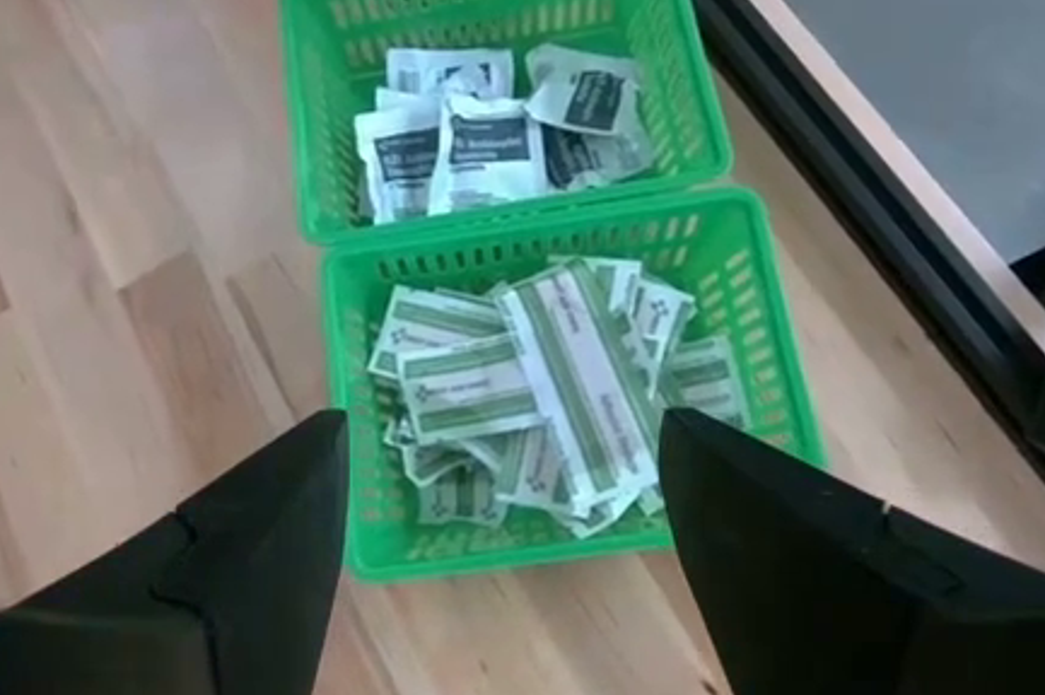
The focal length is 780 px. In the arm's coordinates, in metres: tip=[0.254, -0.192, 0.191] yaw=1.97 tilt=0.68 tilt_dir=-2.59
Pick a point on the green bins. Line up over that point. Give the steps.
Green bins: pixel (491, 471)
Spot straight below the gripper: (530, 503)
Offset right in the image ≈ -0.015 m
Offset up in the image ≈ 0.013 m
Image right, in the arm's axes = (cos(yaw), sin(yaw)) = (cos(1.97), sin(1.97)) = (-0.389, 0.921)
Image up, in the arm's axes = (-sin(yaw), cos(yaw)) = (-0.921, -0.389)
Move = offset right · image right + offset up · image up = -0.015 · (-0.389, 0.921) + 0.013 · (-0.921, -0.389) = (-0.006, -0.019) m
Target = tip + move = (0.254, -0.192) + (-0.006, -0.019) = (0.248, -0.211) m
Distance to move = √((-0.006)² + (-0.019)²) = 0.01992 m
Lined up before the move (within 0.02 m)? 0.01992 < 0.02, so yes
